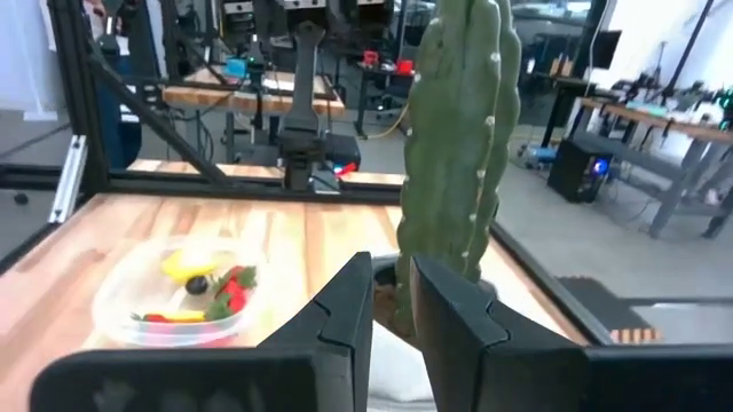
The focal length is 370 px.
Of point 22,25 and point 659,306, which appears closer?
point 659,306

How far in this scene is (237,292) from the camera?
426 millimetres

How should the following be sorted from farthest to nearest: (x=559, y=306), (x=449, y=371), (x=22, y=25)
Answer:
(x=22, y=25) > (x=559, y=306) > (x=449, y=371)

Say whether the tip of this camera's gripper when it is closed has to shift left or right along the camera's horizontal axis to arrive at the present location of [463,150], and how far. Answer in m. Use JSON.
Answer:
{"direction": "right", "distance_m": 0.045}

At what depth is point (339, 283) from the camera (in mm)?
82

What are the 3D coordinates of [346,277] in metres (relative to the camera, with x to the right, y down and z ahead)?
(-0.004, 0.017, 0.086)

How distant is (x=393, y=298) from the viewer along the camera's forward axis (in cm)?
30.2

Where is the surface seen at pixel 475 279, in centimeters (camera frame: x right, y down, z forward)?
(7.9, 5.5, 26.8)

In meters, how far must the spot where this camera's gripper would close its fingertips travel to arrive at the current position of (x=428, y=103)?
0.13

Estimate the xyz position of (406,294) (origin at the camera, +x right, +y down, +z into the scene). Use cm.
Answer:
(3.0, 6.8, 27.8)

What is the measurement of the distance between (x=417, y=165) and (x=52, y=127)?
459.2 centimetres

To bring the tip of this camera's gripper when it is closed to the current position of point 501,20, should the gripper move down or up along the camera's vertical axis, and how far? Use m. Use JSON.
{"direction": "up", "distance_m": 0.113}

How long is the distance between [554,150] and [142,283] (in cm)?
451.7

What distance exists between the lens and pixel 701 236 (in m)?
2.98

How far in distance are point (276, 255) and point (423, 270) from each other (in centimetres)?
49.0

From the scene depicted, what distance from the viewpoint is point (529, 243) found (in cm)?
254.9

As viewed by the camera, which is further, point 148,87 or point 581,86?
point 581,86

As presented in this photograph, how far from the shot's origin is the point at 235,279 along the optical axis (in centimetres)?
44.8

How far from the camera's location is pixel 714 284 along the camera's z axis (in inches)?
92.08

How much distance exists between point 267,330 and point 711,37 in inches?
183.02

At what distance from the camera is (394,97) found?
15.157 feet

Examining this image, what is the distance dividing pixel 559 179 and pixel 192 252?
362.3 centimetres

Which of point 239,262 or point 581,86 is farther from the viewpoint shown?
point 581,86

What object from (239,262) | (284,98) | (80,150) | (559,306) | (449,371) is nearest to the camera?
(449,371)

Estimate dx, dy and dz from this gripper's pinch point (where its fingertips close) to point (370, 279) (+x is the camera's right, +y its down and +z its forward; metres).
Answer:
(-0.009, -0.001, -0.024)

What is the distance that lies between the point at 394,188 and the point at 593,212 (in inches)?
119.64

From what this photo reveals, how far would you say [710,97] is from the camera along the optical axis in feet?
9.39
